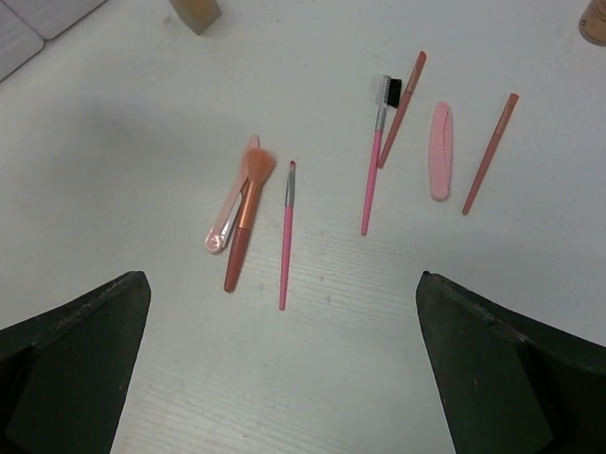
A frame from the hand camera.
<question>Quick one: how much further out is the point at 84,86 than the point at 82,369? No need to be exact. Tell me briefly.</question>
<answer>Around 32 centimeters, I think.</answer>
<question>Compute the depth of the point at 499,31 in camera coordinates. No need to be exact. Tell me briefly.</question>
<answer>That's 37 centimeters.</answer>
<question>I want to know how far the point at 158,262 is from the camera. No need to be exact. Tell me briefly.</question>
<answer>It's about 37 centimeters away.</answer>
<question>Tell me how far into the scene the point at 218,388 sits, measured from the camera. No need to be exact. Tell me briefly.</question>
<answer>Approximately 33 centimeters.</answer>
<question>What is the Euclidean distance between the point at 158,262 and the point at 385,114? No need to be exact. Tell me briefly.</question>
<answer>Somewhere around 22 centimeters.</answer>
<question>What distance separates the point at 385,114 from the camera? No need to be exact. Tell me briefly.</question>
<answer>36 centimeters, roughly.</answer>
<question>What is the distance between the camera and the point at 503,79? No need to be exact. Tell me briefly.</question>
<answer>Roughly 36 centimeters from the viewpoint.</answer>
